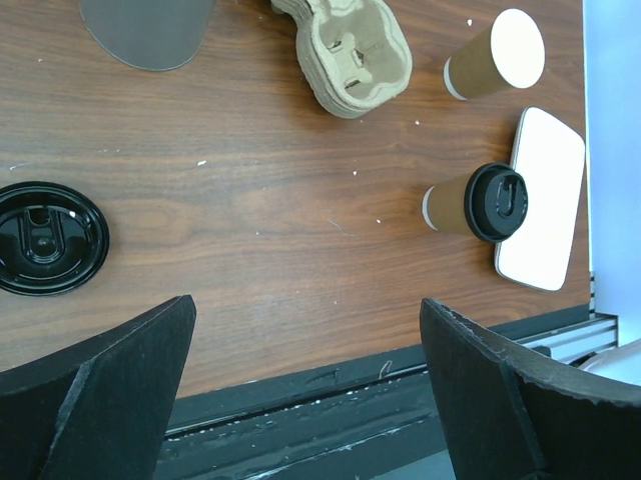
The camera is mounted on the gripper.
Query: Q: distance between the loose black lid at (46,238) and the point at (560,334) (m)? Return JSON.
Result: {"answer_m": 0.711}
Query: Let me check the distance from the point at (137,22) to the cardboard cup carrier at (351,55). Give it in m. Return JSON.
Result: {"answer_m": 0.221}
Query: In this picture, how far from the camera is the point at (560,334) (m)? Return JSON.
Result: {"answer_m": 0.639}
Query: From the camera, how far is the cardboard cup carrier at (351,55) (m)? Return JSON.
Result: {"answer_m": 0.423}
Query: The point at (526,436) from the white tray at (545,200), distance (m)? Return JSON.
Result: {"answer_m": 0.583}
